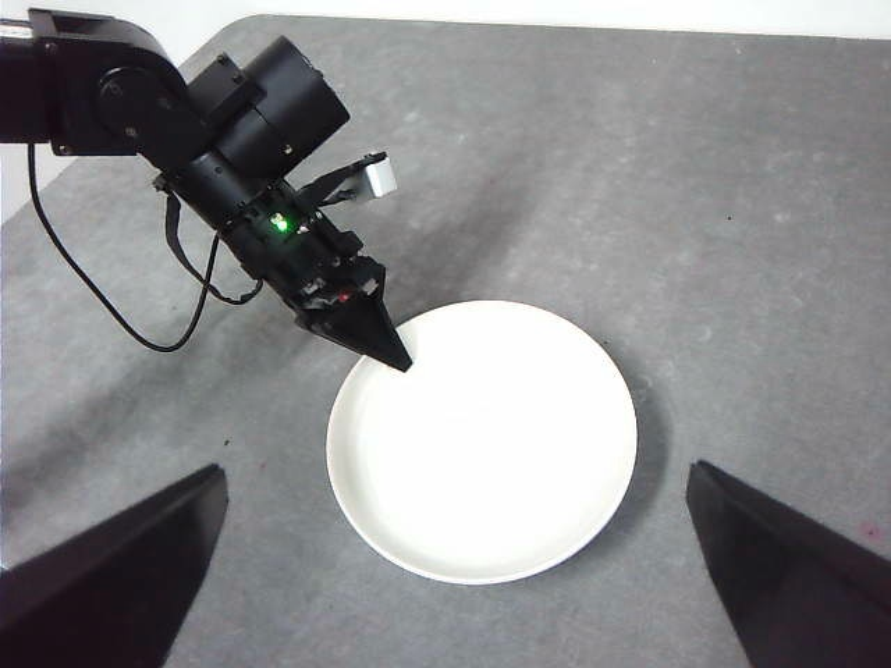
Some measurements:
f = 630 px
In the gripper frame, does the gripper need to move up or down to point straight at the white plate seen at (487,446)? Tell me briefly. The gripper should go down.
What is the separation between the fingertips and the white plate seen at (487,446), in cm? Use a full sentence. From the fingertips, the distance to the white plate seen at (487,446) comes to 32.1cm.
